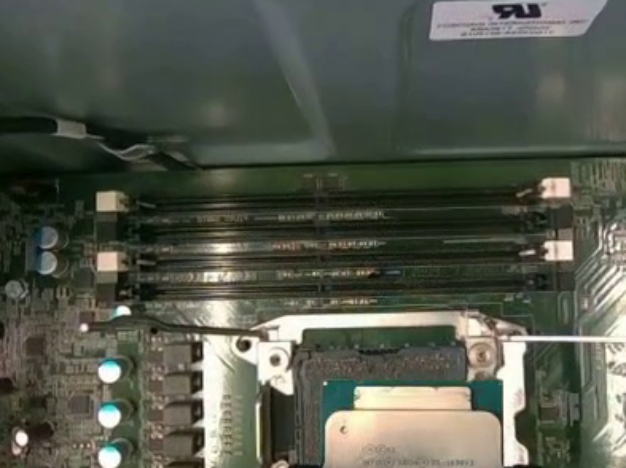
Would you say the point at x=375, y=365 sits under 40 centimetres away from the camera?
=> yes
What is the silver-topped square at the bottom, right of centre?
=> It is a computer processor with a metal lid.
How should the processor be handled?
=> Hold it by its edges and avoid touching the contacts underneath.
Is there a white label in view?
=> Yes, there is a white label at the top right.
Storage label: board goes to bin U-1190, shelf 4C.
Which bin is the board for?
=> Bin U-1190.
